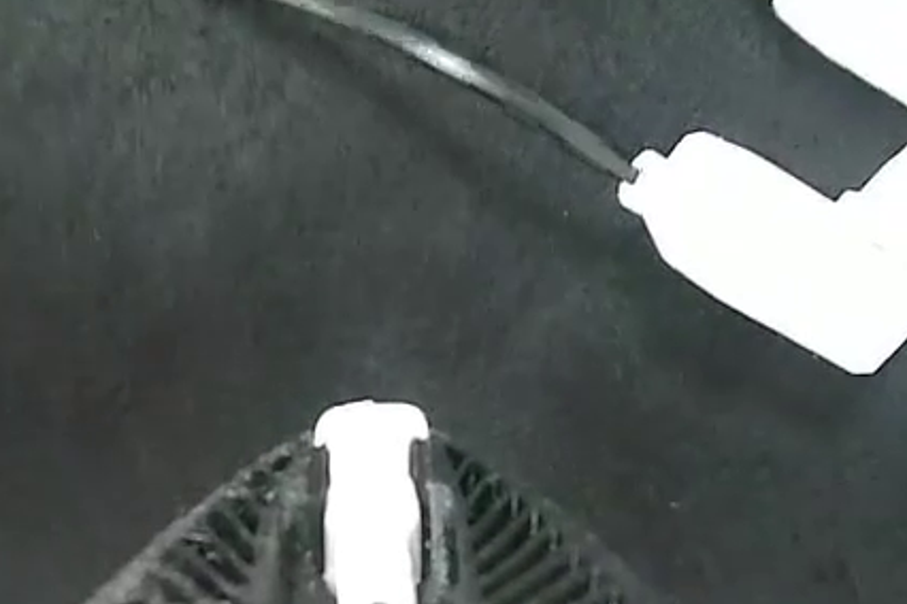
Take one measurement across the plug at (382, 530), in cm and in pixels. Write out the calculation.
True size: about 1.2 cm
Opposite edges: (324, 530), (422, 530)
Size in pixels = 422 - 324 = 98 px
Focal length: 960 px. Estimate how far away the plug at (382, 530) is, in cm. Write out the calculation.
Distance from the camera = focal length * true size / size in pixels = 960 * 1.2 / 98 = 11.8 cm
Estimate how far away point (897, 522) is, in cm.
20.1
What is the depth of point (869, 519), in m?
0.200
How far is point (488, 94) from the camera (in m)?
0.191
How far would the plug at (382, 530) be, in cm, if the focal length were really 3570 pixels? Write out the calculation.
Distance from the camera = focal length * true size / size in pixels = 3570 * 1.2 / 98 = 43.7 cm
